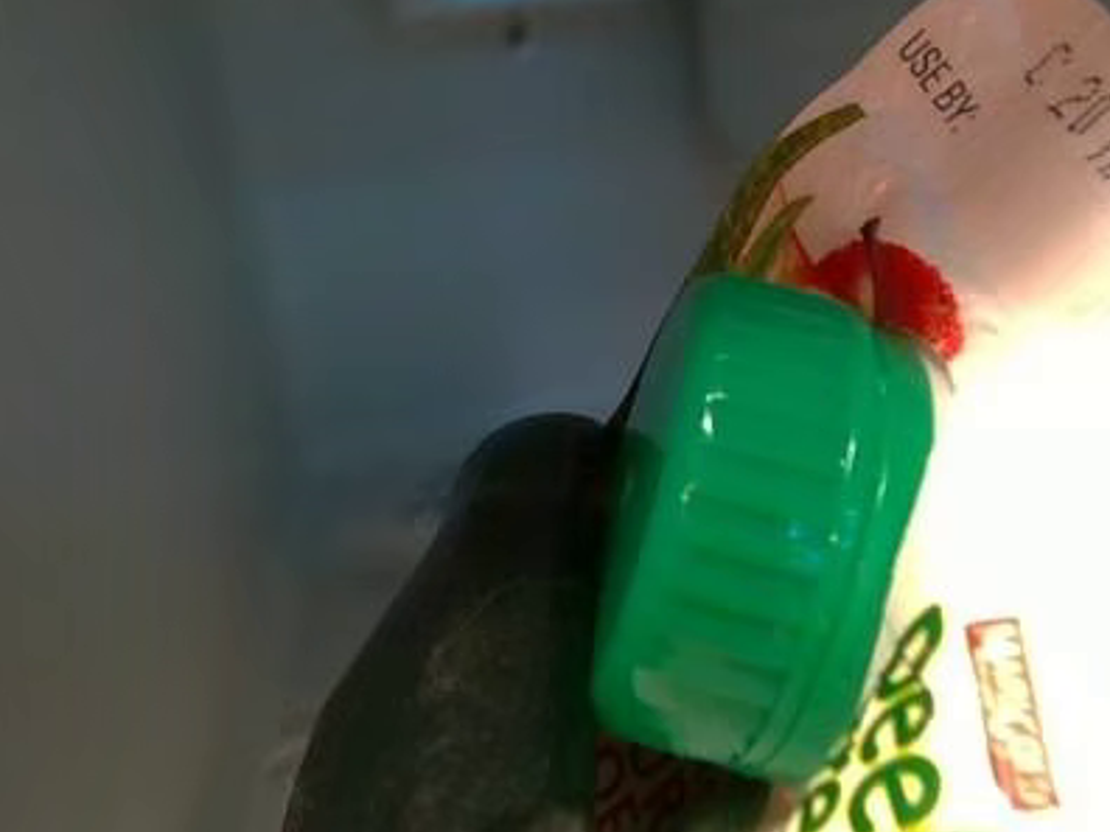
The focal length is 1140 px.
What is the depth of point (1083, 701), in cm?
6.0
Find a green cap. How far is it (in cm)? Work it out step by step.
Position in the image: (777, 430)
Edge pixels: (691, 755), (817, 296)
Size in pixels = √((817 − 691)² + (755 − 296)²) = 476 px
Physical size ≈ 2.7 cm
Depth = focal length × physical size / size in pixels = 1140 × 2.7 / 476 = 6.5 cm
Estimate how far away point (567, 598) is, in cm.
6.6
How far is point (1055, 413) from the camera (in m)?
0.07
